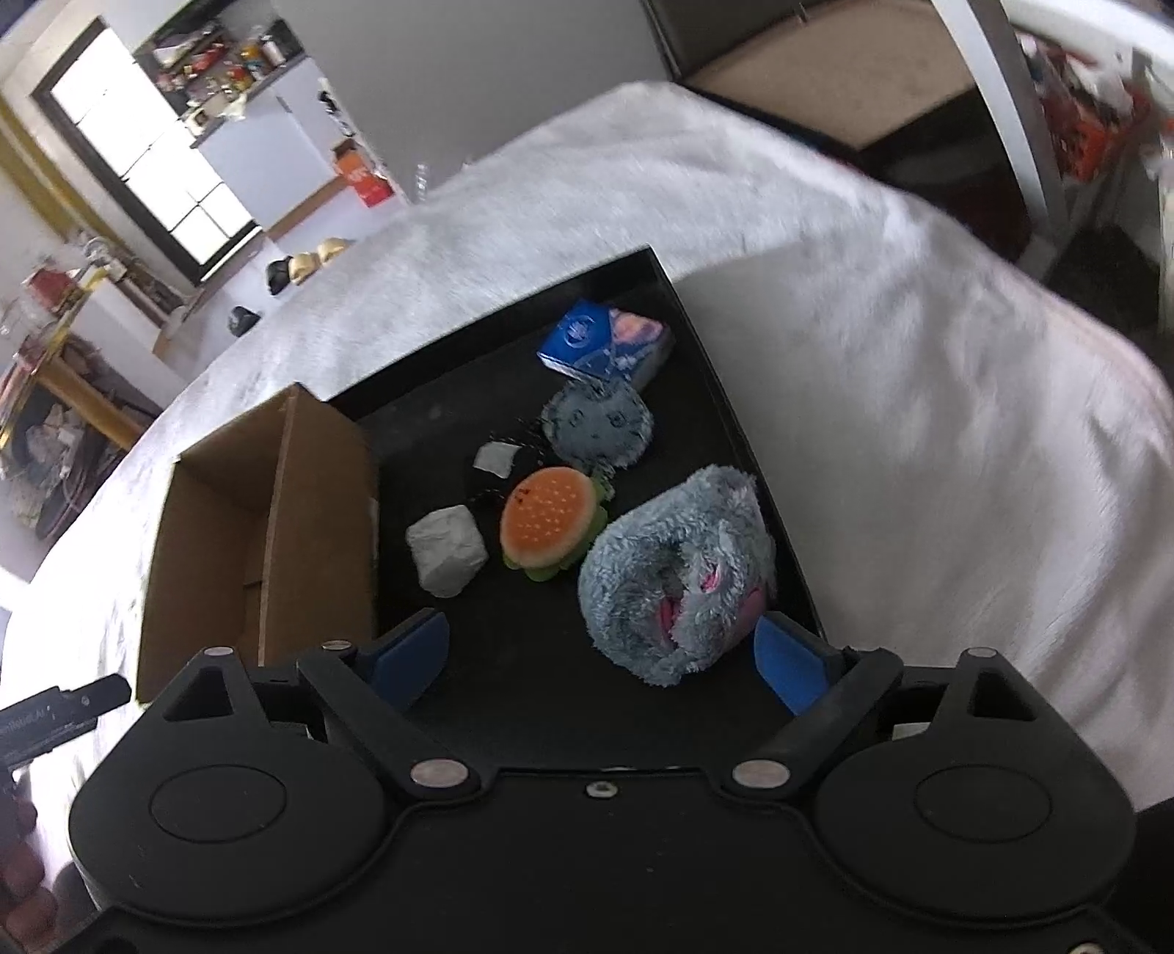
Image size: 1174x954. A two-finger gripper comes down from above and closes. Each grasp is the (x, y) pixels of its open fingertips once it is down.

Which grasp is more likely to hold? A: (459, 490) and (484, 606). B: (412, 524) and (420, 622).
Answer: A

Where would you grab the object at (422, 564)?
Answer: [[457, 502], [473, 600]]

